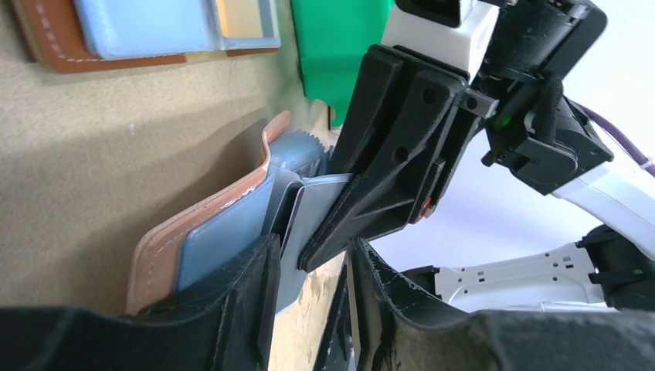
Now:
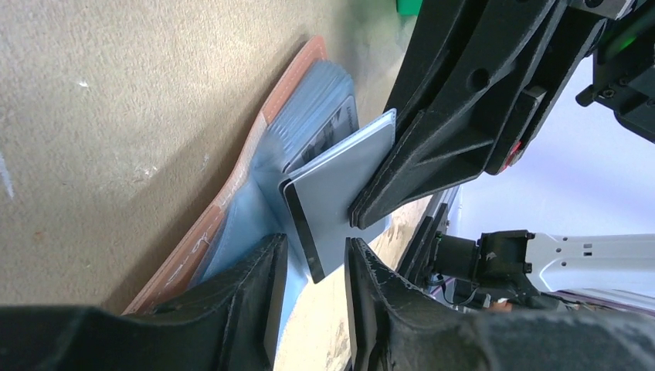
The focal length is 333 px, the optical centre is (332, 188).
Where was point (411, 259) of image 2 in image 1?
[337, 311]
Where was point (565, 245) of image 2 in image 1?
[464, 275]
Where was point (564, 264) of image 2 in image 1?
[466, 292]
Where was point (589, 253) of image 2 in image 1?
[482, 279]
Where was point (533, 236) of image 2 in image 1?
[438, 270]
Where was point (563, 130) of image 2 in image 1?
hidden
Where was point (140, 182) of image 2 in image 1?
hidden
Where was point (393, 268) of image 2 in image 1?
[321, 325]
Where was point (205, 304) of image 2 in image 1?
on the gripper
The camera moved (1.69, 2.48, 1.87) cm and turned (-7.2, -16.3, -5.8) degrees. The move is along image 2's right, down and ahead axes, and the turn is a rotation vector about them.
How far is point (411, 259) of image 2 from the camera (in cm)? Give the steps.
In image 1: (337, 311)
Lens distortion: small
Corrected for the turn = (337, 311) rotated by (7.2, 16.3, 5.8) degrees = (422, 274)
Parallax in y = 274 - 259 = 15 px
Pixels from centre = 274 - 188 = 86 px
Depth = (focal length * move down - pixels from centre * move ahead) / parallax = (333 * 2.48 - 86 * 1.87) / 15 = (825.84 - 160.82) / 15 = 665.02 / 15 = 44.3 cm
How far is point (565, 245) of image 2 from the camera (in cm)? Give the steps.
In image 1: (464, 275)
Lens distortion: small
Corrected for the turn = (464, 275) rotated by (7.2, 16.3, 5.8) degrees = (575, 262)
Parallax in y = 262 - 245 = 17 px
Pixels from centre = 262 - 188 = 74 px
Depth = (focal length * move down - pixels from centre * move ahead) / parallax = (333 * 2.48 - 74 * 1.87) / 17 = (825.84 - 138.38) / 17 = 687.46 / 17 = 40.4 cm
